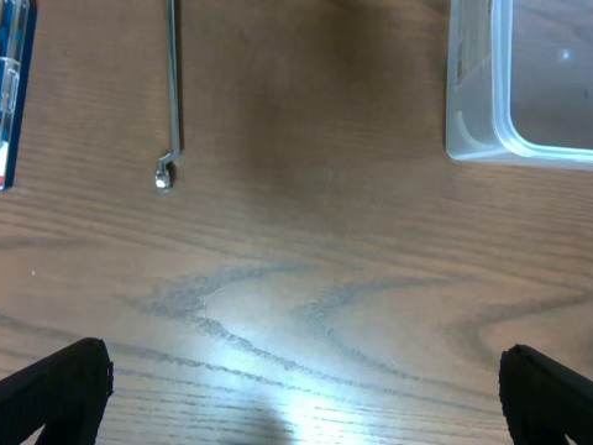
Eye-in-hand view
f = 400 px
After a 20 centimetres push forward along its pointing axis, is the end effector still shy of the container at (573, 69)? Return a boolean.
=> true
Which side of the fingers is the container at (573, 69) on, and how far over?
=> 19.2 centimetres to the right
Tell me the up/down offset of the container at (573, 69) relative to the end effector's line of sight in the wrist image.
=> 4.5 centimetres up
